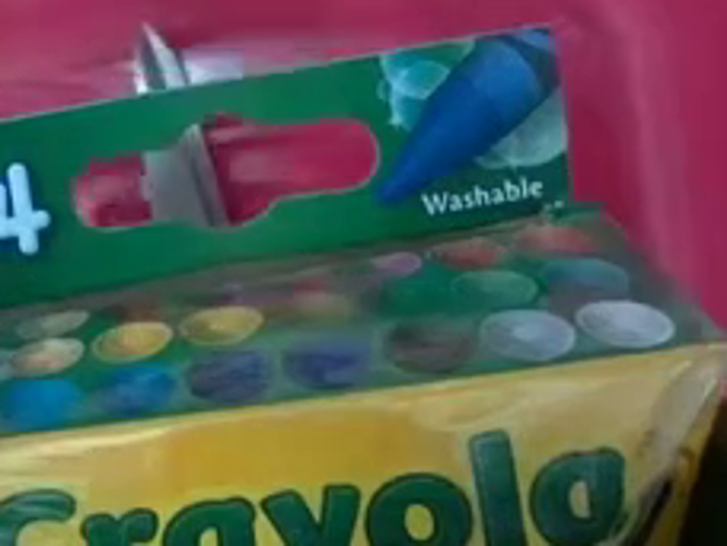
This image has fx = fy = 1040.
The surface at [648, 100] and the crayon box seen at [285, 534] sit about 0.099 m from each other.
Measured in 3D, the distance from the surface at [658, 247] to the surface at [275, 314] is 0.083 m.
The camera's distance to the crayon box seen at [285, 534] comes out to 0.082 m.
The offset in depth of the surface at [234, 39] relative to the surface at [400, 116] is 0.047 m.
